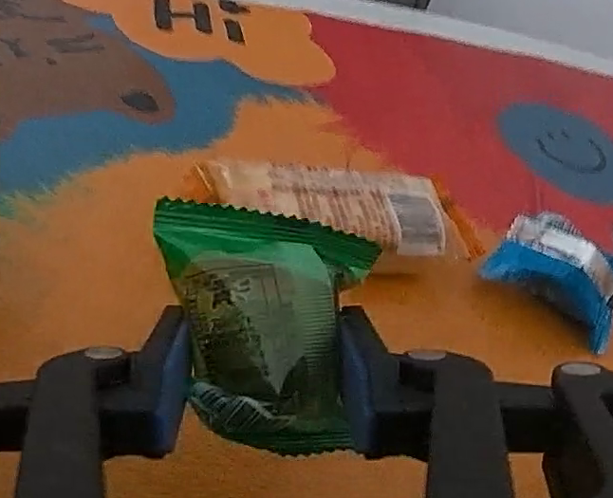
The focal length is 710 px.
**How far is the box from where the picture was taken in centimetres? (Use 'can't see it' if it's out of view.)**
can't see it

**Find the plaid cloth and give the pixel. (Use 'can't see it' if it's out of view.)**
can't see it

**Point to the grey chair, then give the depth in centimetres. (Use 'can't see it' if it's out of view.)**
can't see it

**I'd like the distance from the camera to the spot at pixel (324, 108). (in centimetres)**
34

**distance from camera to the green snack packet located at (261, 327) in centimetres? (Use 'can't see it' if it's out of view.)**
14

